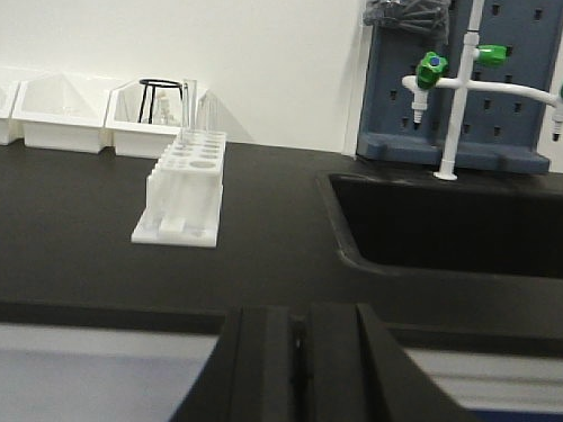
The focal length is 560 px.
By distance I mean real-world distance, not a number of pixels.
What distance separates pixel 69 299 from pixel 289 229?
0.32m

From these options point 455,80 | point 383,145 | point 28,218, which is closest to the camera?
point 28,218

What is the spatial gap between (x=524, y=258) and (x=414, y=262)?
21.9 cm

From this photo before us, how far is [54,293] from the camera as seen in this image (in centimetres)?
53.7

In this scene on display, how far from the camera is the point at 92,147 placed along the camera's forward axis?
102.9 cm

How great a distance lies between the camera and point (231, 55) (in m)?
1.19

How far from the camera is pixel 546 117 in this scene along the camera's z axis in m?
1.26

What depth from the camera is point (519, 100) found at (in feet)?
3.97

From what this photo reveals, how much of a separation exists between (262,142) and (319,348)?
1.16m

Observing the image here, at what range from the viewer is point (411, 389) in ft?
0.29

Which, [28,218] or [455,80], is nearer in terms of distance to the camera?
[28,218]

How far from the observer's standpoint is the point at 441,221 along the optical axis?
1085 millimetres

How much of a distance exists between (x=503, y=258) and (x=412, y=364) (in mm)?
1100

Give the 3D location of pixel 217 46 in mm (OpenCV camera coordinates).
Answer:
(-134, -349, 1184)

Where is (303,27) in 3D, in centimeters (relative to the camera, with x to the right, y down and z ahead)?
(4.7, -38.9, 117.7)

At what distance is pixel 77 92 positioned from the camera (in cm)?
119.3

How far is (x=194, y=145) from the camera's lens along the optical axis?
0.75 metres

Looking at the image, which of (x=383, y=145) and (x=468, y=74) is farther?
(x=383, y=145)

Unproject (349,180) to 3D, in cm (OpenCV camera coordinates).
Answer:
(13.0, -5.8, 105.6)

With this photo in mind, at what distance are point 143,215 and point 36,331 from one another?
0.23 m

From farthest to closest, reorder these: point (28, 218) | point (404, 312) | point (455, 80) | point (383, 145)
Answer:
1. point (383, 145)
2. point (455, 80)
3. point (28, 218)
4. point (404, 312)

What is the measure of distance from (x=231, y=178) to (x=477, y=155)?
533 millimetres

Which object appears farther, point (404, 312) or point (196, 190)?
point (196, 190)
